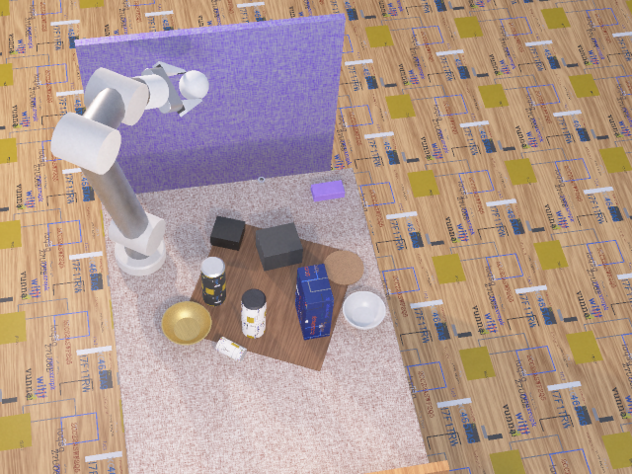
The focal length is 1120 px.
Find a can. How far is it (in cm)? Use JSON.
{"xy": [213, 280], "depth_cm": 243.2}
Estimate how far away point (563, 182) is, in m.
3.89
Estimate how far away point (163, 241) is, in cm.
258.4
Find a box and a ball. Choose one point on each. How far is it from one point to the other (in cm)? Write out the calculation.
Box: at (278, 246), depth ≈ 255.5 cm
Ball: at (194, 85), depth ≈ 246.4 cm
Gap in the image plane ≈ 40.1 cm
Depth gap = 255.5 - 246.4 = 9.1 cm
Straight-line distance = √(gap in the image plane² + depth gap²) = √(40.1² + 9.1²) = 41.1 cm
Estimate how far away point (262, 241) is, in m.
2.56
